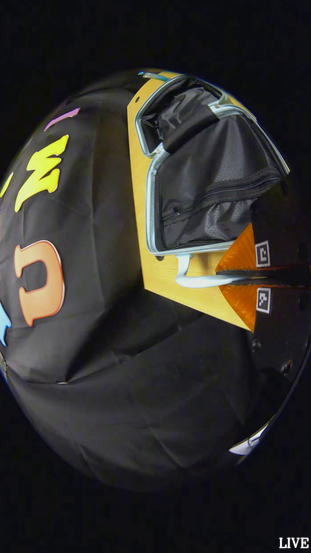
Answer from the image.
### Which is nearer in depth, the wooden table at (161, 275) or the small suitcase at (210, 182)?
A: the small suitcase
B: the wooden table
A

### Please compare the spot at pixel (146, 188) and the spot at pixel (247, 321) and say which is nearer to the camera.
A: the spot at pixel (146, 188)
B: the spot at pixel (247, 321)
B

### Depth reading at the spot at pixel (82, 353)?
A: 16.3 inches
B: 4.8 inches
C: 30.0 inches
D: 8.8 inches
A

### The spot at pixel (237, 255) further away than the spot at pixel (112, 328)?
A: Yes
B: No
B

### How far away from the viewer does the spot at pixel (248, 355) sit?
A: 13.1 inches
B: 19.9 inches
B

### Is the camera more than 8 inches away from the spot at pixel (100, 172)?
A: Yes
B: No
A

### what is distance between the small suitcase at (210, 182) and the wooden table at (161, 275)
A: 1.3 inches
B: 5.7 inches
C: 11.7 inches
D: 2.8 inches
C

